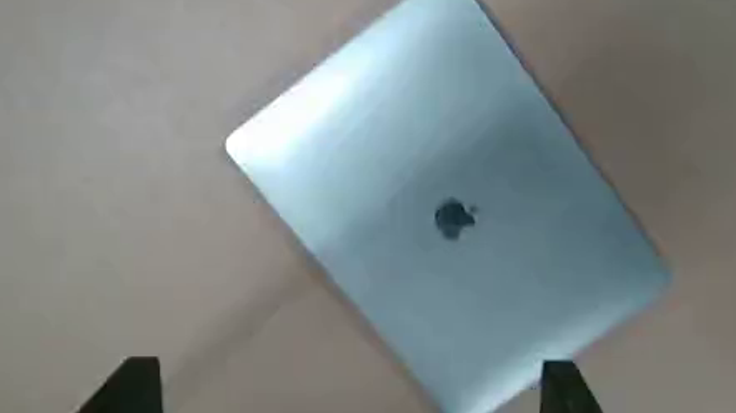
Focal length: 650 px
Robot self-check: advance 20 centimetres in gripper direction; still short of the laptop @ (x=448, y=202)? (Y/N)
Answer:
Y
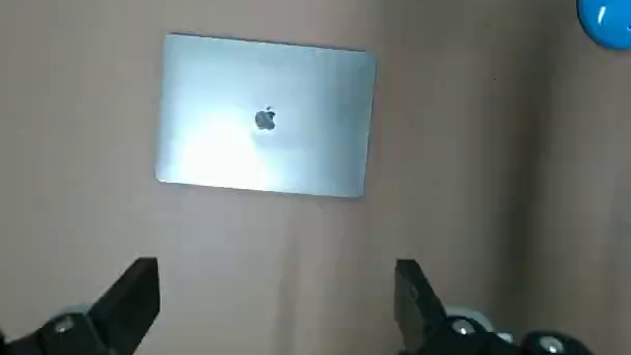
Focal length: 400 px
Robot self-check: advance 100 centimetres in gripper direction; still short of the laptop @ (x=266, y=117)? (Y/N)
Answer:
N
